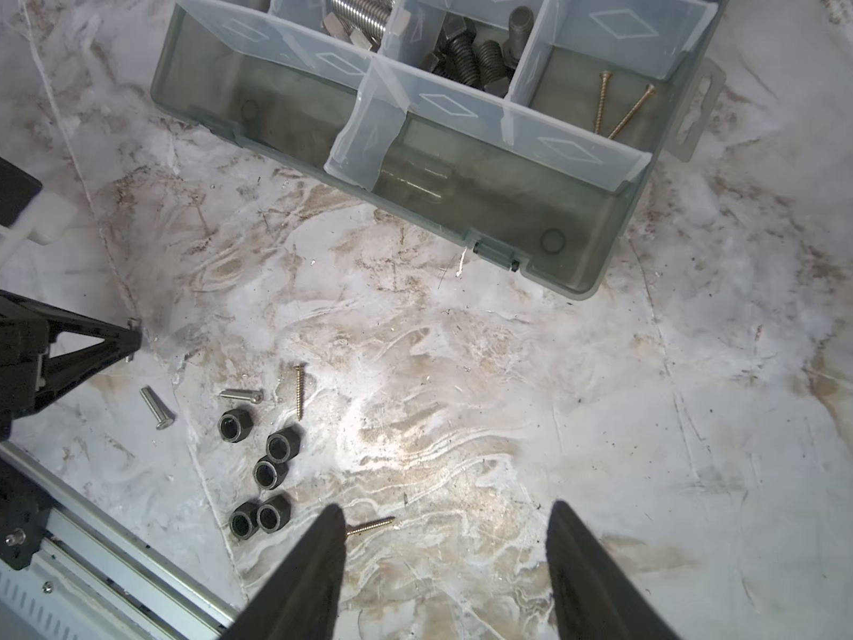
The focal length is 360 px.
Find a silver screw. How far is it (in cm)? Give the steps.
Location: (157, 407)
Edge pixels: (148, 387), (167, 426)
Size in the image = sqrt((167 - 148)^2 + (426 - 387)^2) = 43 px
True size ≈ 3.6 cm
Distance = focal length * true size / size in the image = 360 * 3.6 / 43 = 30.1 cm
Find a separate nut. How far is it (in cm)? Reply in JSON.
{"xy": [242, 518], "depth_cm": 27.5}
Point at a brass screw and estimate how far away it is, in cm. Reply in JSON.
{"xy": [651, 89], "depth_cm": 20.7}
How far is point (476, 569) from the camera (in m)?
0.243
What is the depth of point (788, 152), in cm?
19.9
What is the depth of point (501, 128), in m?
0.199
